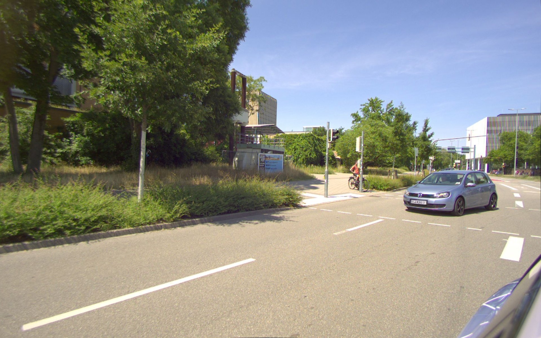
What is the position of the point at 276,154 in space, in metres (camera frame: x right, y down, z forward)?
(0.84, -0.93, 24.04)

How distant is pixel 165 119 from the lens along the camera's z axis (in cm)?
724

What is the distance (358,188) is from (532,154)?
8943 centimetres

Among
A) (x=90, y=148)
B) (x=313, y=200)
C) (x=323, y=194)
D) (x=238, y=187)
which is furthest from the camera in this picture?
(x=90, y=148)

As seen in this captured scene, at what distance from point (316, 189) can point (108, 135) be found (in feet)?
57.4

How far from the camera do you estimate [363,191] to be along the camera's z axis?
53.2 feet

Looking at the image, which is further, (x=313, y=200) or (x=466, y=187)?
(x=313, y=200)

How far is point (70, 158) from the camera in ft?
71.2

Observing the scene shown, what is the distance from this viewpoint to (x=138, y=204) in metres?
6.98

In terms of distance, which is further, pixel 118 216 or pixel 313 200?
pixel 313 200

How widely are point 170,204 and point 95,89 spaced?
3.27 m

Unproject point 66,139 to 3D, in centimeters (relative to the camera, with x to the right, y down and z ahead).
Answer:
(-1612, -203, 2254)

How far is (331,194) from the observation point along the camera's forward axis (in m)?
14.0

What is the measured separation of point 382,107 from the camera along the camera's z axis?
5827cm

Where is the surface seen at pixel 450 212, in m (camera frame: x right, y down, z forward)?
(6.25, 1.53, 9.54)

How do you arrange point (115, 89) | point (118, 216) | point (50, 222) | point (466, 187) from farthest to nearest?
1. point (466, 187)
2. point (115, 89)
3. point (118, 216)
4. point (50, 222)

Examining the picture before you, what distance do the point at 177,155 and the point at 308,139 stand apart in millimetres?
24667

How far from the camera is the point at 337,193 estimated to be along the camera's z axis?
1502 cm

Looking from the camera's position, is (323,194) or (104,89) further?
(323,194)

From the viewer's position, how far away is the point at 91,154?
901 inches

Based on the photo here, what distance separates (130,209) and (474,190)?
10.7 meters

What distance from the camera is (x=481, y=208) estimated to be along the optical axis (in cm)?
1053

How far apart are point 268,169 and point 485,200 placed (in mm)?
15380
